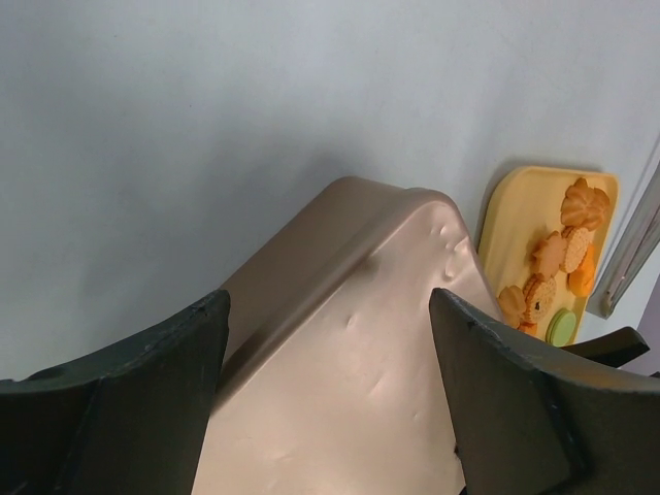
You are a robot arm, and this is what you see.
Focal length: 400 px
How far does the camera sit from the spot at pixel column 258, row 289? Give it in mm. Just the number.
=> 165
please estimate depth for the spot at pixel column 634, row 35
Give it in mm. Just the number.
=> 355
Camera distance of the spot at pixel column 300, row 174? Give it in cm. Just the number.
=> 19.2
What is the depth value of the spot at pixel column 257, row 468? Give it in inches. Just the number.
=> 5.7
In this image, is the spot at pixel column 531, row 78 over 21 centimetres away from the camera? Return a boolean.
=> true
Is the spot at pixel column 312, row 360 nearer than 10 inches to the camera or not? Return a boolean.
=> true
